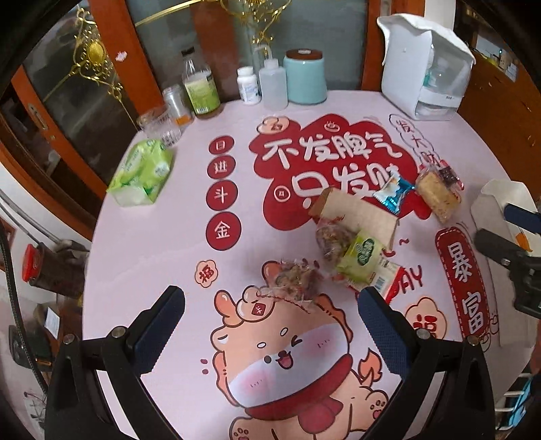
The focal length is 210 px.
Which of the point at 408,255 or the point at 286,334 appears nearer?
the point at 286,334

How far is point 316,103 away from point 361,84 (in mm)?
236

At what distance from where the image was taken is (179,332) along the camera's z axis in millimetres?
237

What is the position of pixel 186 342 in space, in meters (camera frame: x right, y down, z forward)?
(-0.108, 0.148, 0.230)

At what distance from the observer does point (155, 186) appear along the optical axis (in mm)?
338

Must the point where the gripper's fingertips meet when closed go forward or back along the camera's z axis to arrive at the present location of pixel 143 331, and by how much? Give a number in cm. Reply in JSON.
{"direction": "back", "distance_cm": 6.4}

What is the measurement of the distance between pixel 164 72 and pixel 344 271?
0.612 m

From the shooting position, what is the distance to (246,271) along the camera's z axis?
0.269 meters

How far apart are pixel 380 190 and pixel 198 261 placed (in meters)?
0.295

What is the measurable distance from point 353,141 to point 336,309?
0.316 m

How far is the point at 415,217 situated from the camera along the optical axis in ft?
0.910

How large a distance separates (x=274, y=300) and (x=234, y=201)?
164mm

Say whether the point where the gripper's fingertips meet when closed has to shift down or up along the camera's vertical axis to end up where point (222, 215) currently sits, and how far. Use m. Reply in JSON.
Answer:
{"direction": "up", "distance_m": 0.057}

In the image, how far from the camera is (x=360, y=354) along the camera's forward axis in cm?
20.2

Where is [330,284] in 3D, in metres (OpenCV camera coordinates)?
(0.078, 0.069, 0.250)

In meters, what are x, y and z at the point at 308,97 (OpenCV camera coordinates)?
(0.095, -0.317, 0.422)

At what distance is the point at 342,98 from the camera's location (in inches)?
17.97

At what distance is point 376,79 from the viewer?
0.451 meters

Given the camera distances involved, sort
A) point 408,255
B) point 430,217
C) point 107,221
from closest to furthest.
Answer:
point 408,255 → point 430,217 → point 107,221

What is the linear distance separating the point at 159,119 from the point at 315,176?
1.218ft

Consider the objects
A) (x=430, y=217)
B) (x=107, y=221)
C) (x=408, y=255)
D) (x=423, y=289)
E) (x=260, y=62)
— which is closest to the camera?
(x=423, y=289)

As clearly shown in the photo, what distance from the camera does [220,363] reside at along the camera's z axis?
0.215 metres

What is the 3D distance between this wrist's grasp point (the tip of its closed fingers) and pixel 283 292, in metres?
0.093

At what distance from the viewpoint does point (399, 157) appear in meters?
0.340

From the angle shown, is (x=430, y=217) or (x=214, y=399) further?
(x=430, y=217)

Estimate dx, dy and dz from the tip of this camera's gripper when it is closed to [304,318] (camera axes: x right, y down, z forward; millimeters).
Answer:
(44, 73, 103)

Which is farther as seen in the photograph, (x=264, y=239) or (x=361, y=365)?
(x=264, y=239)
